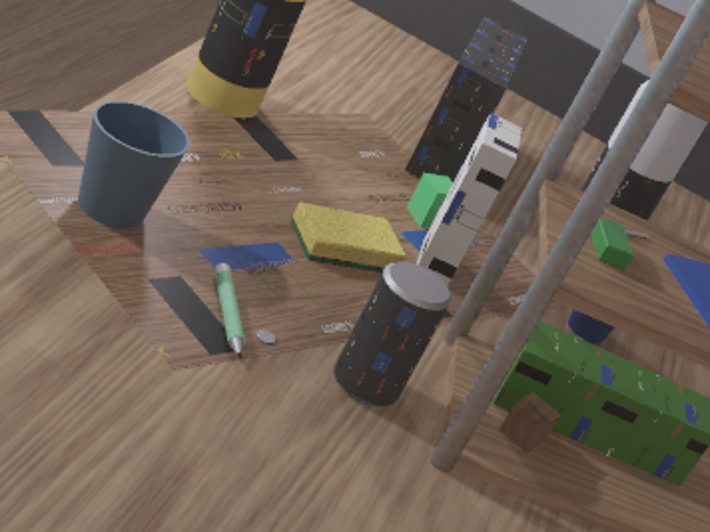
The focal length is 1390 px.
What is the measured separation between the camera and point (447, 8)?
2.05 m

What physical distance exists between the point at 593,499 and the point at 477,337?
0.805 feet

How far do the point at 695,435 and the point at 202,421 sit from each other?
0.47 metres

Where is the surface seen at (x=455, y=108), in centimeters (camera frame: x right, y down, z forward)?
(11.9, -18.7, 164.0)

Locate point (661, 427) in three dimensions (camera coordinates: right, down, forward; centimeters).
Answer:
(29.1, 15.4, 130.2)

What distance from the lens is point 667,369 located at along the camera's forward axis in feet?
5.08

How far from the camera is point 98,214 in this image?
1323 millimetres

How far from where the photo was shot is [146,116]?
4.430ft

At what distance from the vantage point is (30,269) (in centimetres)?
122.6

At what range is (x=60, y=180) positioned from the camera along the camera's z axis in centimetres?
136.1

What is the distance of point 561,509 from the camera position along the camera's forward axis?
4.075 feet

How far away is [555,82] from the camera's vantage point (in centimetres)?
203.9

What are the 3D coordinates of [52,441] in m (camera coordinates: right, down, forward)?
(-0.224, 0.131, 1.063)

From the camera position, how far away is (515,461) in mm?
1256
